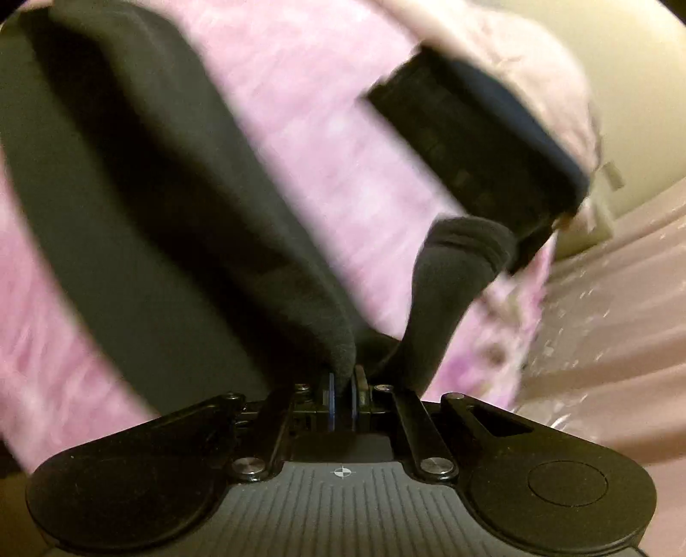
Can you tell how far the spot at (x=572, y=265) is from the camera?
(A) 3.857 meters
(B) 2.266 meters
(C) 1.332 meters
(D) 0.783 meters
C
Can you tell how far the spot at (x=343, y=196) is from the camera?
(A) 0.314 meters
(B) 0.183 meters
A
Can you tell how far the spot at (x=425, y=45) is from the camera?
(A) 0.180 meters
(B) 0.100 meters
(C) 0.592 meters
(D) 0.327 meters
D
Can you tell how far the spot at (x=445, y=94) is from the camera?
(A) 0.718 meters
(B) 0.342 meters
(C) 0.077 meters
(D) 0.163 meters
B
Can you tell how far the spot at (x=514, y=82) is from the camera?
(A) 1.134 meters
(B) 0.768 meters
B
